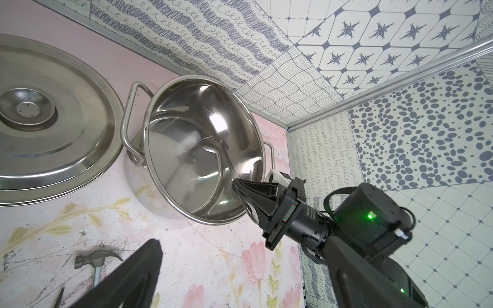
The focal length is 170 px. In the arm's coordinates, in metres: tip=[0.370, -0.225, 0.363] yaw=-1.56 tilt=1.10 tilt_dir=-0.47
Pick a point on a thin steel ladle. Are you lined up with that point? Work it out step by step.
Thin steel ladle: pixel (228, 160)
Going straight down, the gripper lands at: (121, 240)
Gap right in the picture ≈ 0.203 m
Gap up in the picture ≈ 0.190 m
Picture right, in the arm's axes = (cos(yaw), sin(yaw)) = (cos(-1.56), sin(-1.56)) = (0.011, -1.000)
Picture up, in the arm's axes = (-sin(yaw), cos(yaw)) = (1.000, 0.011)
Move = gap right · picture right + gap up · picture up = 0.203 · (0.011, -1.000) + 0.190 · (1.000, 0.011) = (0.192, -0.201) m
New position = tip + move = (0.370, -0.225) + (0.192, -0.201) = (0.562, -0.426) m
Length of the move = √(0.192² + (-0.201)²) = 0.278 m
Lined up (within 0.02 m)? 0.278 ≥ 0.02, so no
